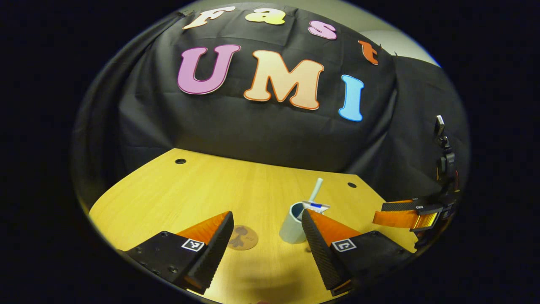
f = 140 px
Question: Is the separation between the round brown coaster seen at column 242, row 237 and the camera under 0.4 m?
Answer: yep

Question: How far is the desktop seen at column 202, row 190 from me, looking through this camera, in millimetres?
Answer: 385 mm

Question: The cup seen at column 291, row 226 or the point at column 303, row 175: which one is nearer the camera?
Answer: the cup seen at column 291, row 226

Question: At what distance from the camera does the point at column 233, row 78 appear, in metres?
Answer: 0.486 m

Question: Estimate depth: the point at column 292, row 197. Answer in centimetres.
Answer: 44.2 cm

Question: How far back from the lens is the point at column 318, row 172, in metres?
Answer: 0.670 m

